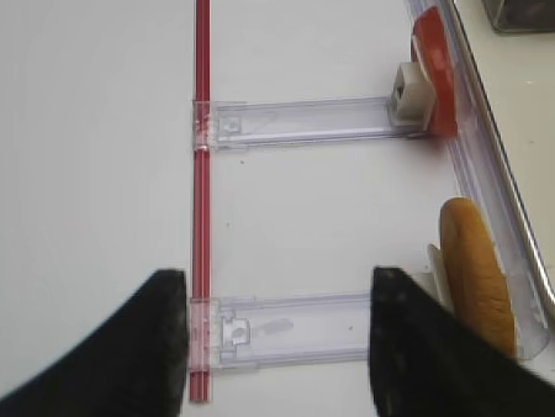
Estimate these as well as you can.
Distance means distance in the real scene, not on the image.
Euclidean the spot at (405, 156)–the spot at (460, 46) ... 9.8 centimeters.
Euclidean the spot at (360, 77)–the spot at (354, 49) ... 2.6 centimeters.
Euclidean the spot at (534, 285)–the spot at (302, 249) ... 12.9 centimeters.
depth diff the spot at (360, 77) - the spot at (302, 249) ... 6.5 centimeters.
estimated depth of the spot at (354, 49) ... 43.7 centimeters.
